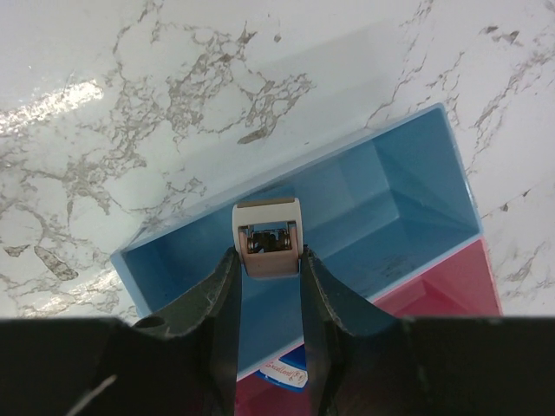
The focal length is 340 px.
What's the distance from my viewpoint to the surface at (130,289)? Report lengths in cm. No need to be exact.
13 cm
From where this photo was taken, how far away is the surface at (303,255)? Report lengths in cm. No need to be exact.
13 cm
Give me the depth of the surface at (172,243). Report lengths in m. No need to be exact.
0.20 m
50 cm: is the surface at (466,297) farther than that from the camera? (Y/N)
N
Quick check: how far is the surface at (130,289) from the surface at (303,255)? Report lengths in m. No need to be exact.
0.07 m
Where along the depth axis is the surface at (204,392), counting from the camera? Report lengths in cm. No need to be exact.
6 cm
